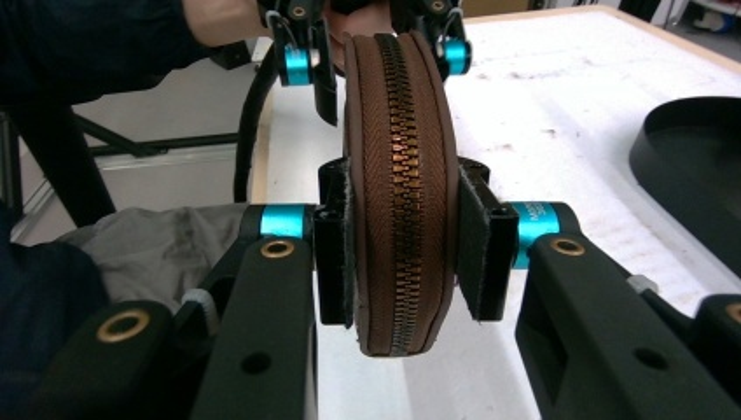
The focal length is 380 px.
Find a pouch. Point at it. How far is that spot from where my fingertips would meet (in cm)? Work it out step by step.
Where the fingertips would meet: pixel (400, 231), depth ≈ 11.2 cm
Pouch: pixel (397, 175), depth ≈ 8.9 cm
Ahead = object depth − fingertip depth = 8.9 − 11.2 = -2.3 cm
Right of the fingertips ≈ -0.2 cm
Down from the fingertips ≈ -1.4 cm
Distance = √(ahead² + right² + down²) = √((-2.3)² + (-0.2)² + (-1.4)²) = 2.7 cm
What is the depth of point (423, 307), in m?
0.100
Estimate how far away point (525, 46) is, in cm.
49.9
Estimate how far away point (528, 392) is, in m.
0.183
